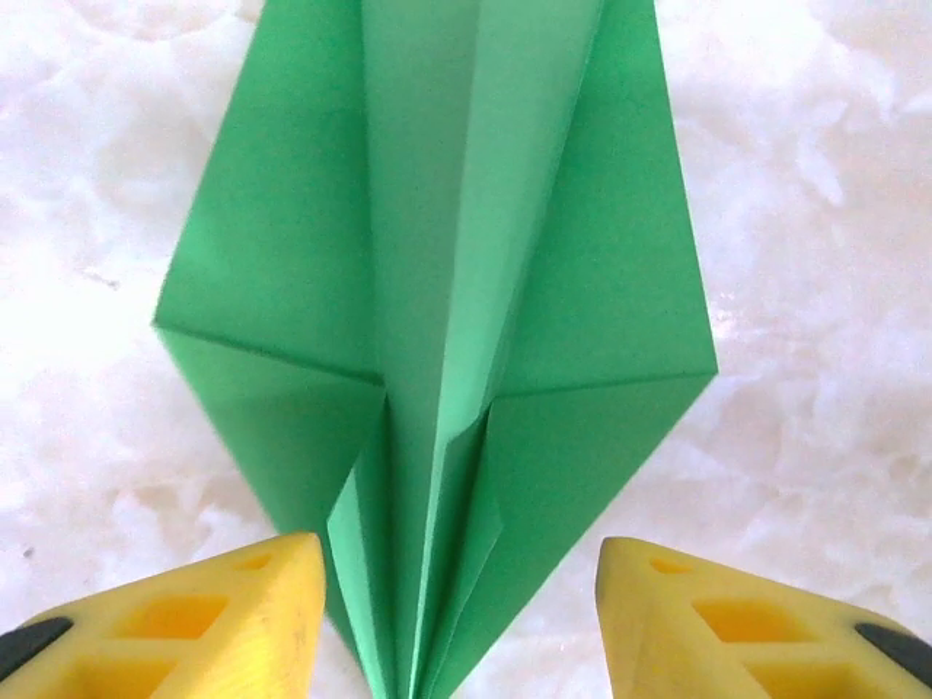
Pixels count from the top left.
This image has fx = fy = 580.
Ignoring sideways offset, the green paper sheet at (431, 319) is ahead of the fingertips along the gripper's axis by 3 cm.
The end effector points straight at the green paper sheet after shifting 1 cm to the left and 3 cm up.
